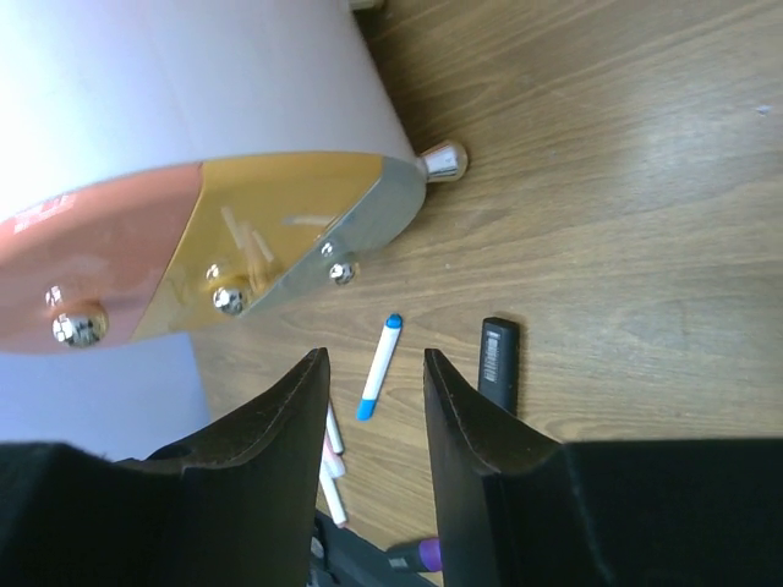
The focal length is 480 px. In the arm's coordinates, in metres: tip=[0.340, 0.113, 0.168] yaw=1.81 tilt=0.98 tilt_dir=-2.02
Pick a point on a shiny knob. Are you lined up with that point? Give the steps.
Shiny knob: at (80, 329)
Going straight down, the gripper lands at: (610, 270)
Error right in the picture ≈ -0.140 m
Error up in the picture ≈ -0.014 m
Picture right, in the arm's axes = (cos(yaw), sin(yaw)) = (cos(1.81), sin(1.81)) = (-0.237, 0.972)
Picture up, in the arm's axes = (-sin(yaw), cos(yaw)) = (-0.972, -0.237)
Move = error right · picture right + error up · picture up = -0.140 · (-0.237, 0.972) + (-0.014) · (-0.972, -0.237) = (0.047, -0.133) m
Goal = tip + move = (0.340, 0.113) + (0.047, -0.133) = (0.387, -0.020) m
Distance to move = √(0.047² + (-0.133)²) = 0.141 m
Lined up (within 0.02 m)? 0.141 ≥ 0.02, so no
